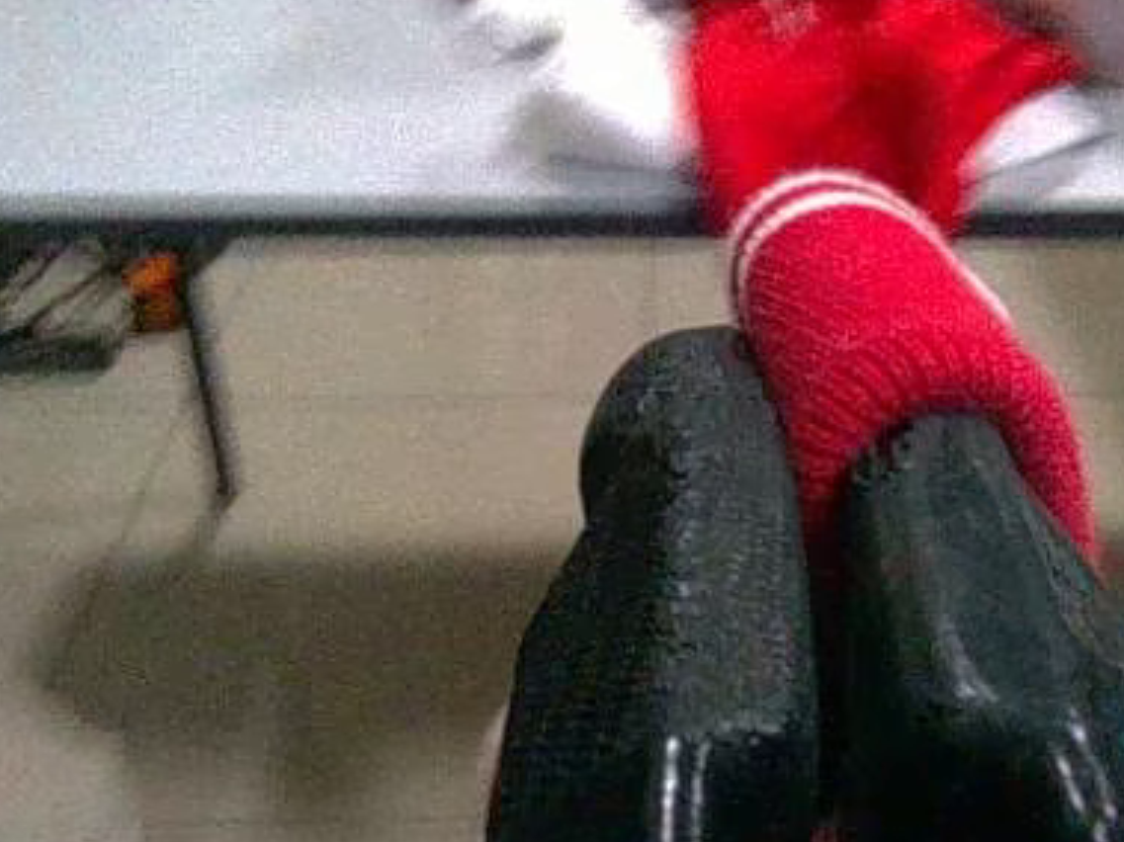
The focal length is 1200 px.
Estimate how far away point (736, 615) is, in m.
0.060
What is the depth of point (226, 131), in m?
0.401
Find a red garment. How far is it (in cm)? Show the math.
Pixel: (879, 69)
Endpoints: (694, 93), (1017, 101)
Apparent size = sqrt((1017 - 694)^2 + (101 - 93)^2) = 323 px
Actual size: about 10.5 cm
Distance = focal length * actual size / apparent size = 1200 * 10.5 / 323 = 39.0 cm
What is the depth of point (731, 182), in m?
0.344
